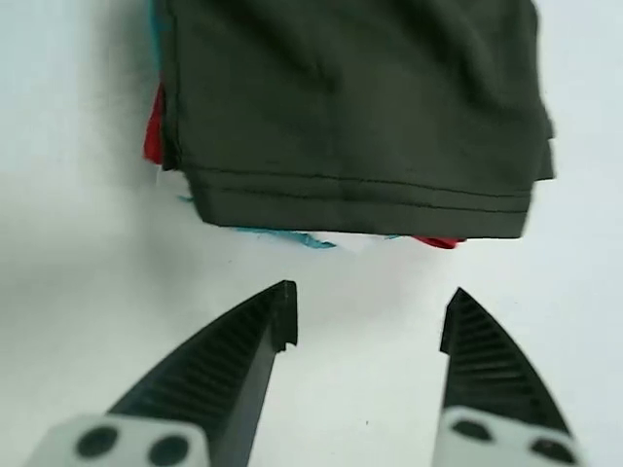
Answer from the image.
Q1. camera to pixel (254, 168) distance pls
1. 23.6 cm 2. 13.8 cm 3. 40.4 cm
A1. 2. 13.8 cm

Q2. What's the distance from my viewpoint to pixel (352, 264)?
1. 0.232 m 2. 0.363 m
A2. 1. 0.232 m

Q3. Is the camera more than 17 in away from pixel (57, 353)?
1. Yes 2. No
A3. 2. No

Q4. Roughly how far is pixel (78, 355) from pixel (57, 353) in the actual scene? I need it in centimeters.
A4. 0.9 cm.

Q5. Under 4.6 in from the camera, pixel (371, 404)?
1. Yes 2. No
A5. 2. No

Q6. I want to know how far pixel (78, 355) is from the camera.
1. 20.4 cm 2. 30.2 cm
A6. 1. 20.4 cm

